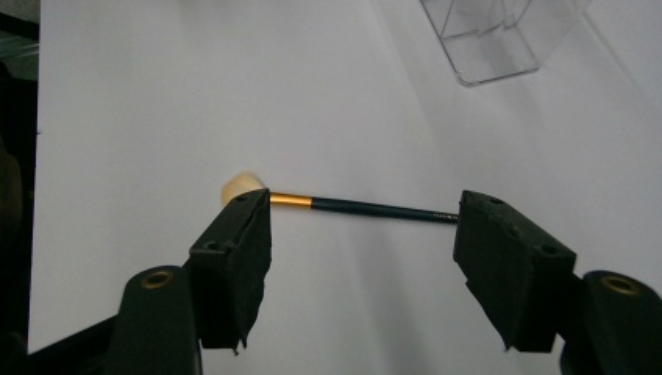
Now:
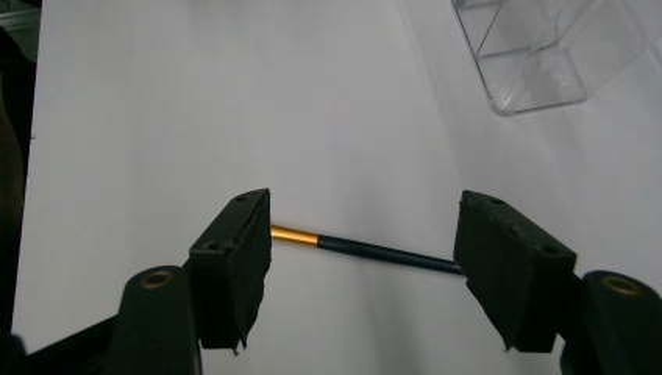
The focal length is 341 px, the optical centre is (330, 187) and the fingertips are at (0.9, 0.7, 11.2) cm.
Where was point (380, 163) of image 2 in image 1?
[363, 133]
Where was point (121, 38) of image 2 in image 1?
[117, 39]
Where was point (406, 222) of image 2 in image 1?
[391, 180]
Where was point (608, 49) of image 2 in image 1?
[550, 22]
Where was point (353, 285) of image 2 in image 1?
[345, 242]
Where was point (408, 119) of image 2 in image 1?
[385, 95]
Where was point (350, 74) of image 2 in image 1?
[330, 60]
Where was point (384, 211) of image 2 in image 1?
[370, 173]
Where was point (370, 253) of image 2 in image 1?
[361, 210]
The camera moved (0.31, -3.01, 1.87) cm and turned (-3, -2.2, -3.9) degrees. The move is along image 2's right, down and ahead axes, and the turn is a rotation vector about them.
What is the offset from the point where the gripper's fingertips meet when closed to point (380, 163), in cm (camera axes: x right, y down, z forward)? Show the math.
Match in image 1: (363, 133)
Lens distortion: small
With the camera's turn undone = (363, 133) rotated by (3, 2.2, 3.9) degrees = (381, 117)
Parallax in y = 117 - 163 = -46 px
Pixels from centre = 117 - 187 = -70 px
Depth = (focal length * move down - pixels from centre * move ahead) / parallax = (341 * (-3.01) - (-70) * 1.87) / (-46) = (-1026.41 - (-130.9)) / (-46) = -895.51 / (-46) = 19.5 cm
Right of the camera = (x - centre x) * depth / focal length = (380 - 330) * 19.5 / 341 = 2.9 cm
Down from the camera = (y - centre y) * depth / focal length = (163 - 187) * 19.5 / 341 = -1.4 cm
From the fingertips = (right, down, depth) - fingertips = (2.9, -1.4, 19.5) - (0.9, 0.7, 11.2) = (2.0, -2.1, 8.3) cm
Between the fingers? no
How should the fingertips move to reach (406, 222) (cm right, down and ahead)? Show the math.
Match in image 1: (391, 180)
Lens distortion: small
With the camera's turn undone = (391, 180) rotated by (3, 2.2, 3.9) degrees = (406, 167)
Parallax in y = 167 - 222 = -55 px
Pixels from centre = 167 - 187 = -20 px
Depth = (focal length * move down - pixels from centre * move ahead) / parallax = (341 * (-3.01) - (-20) * 1.87) / (-55) = (-1026.41 - (-37.4)) / (-55) = -989.01 / (-55) = 18.0 cm
Right of the camera = (x - centre x) * depth / focal length = (406 - 330) * 18.0 / 341 = 4.0 cm
Down from the camera = (y - centre y) * depth / focal length = (222 - 187) * 18.0 / 341 = 1.8 cm
From the fingertips = (right, down, depth) - fingertips = (4.0, 1.8, 18.0) - (0.9, 0.7, 11.2) = (3.1, 1.1, 6.8) cm
Between the fingers? no
